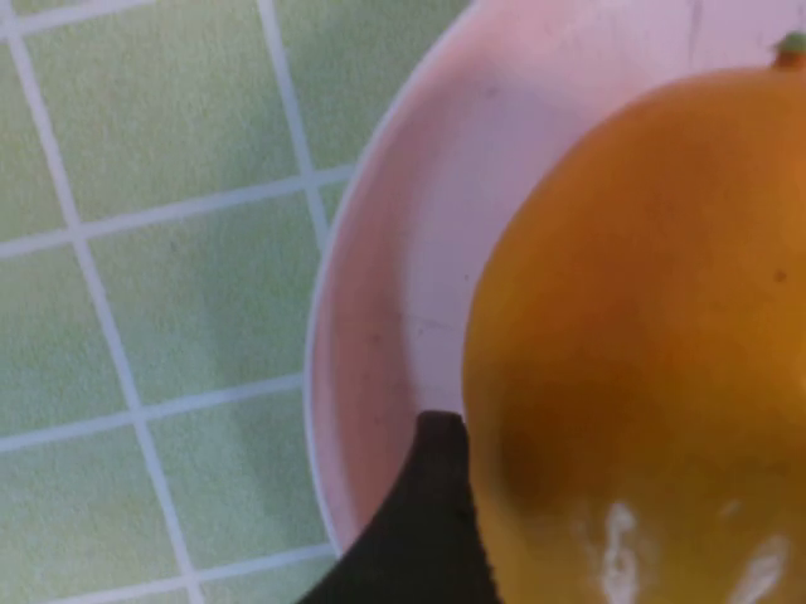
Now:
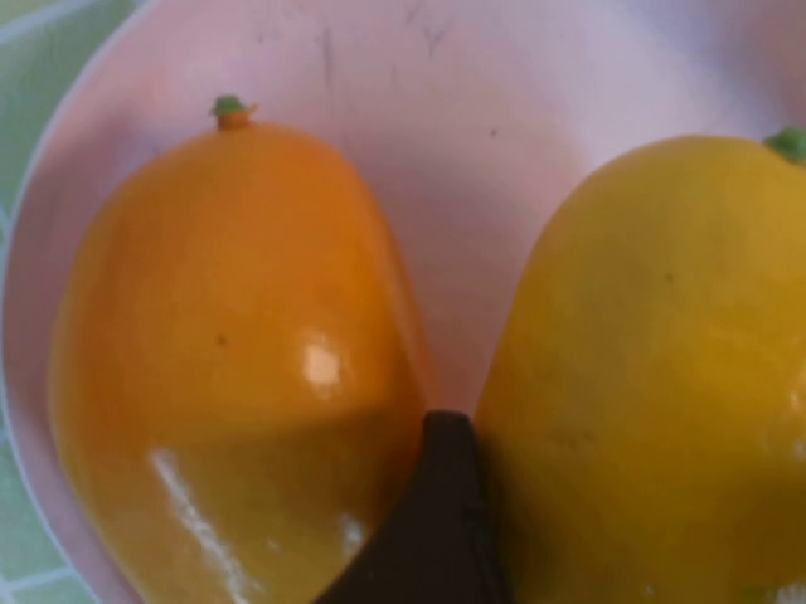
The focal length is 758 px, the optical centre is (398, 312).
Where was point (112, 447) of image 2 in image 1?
[600, 361]
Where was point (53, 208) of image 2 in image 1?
[403, 126]
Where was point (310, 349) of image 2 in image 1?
out of view
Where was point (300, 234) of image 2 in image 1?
out of view
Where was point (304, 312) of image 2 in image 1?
out of view
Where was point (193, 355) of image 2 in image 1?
[733, 262]
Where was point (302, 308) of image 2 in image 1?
out of view
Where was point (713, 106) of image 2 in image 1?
out of view
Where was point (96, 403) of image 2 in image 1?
[584, 309]
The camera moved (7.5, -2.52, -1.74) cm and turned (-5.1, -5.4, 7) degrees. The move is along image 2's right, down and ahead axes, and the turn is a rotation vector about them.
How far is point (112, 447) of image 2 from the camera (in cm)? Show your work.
Match in image 1: (600, 361)
Lens distortion: small
Without the rotation = (600, 361) rotated by (5.1, 5.4, -7) degrees = (679, 264)
Parallax in x = 679 - 112 = 567 px
Pixels from centre = 679 - 398 = 281 px
Depth = (focal length * move right - pixels from centre * move ahead) / parallax = (758 * 7.5 - 281 * (-1.74)) / 567 = (5685 - (-488.94)) / 567 = 6173.94 / 567 = 10.9 cm
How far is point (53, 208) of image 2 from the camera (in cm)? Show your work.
Match in image 1: (403, 126)
Lens distortion: small
Without the rotation = (403, 126) rotated by (5.1, 5.4, -7) degrees = (448, 48)
Parallax in x = 448 - 53 = 395 px
Pixels from centre = 448 - 398 = 50 px
Depth = (focal length * move right - pixels from centre * move ahead) / parallax = (758 * 7.5 - 50 * (-1.74)) / 395 = (5685 - (-87)) / 395 = 5772 / 395 = 14.6 cm
